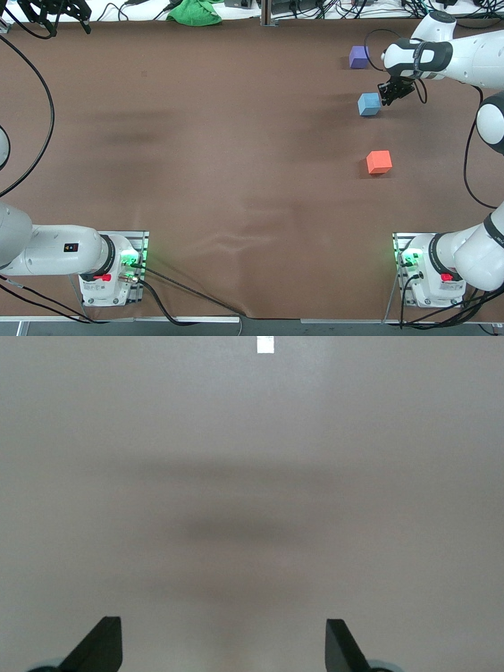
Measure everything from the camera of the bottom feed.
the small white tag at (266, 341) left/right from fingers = Right: 38mm.
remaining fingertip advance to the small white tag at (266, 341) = 350mm.
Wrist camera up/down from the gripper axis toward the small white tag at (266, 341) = Up.
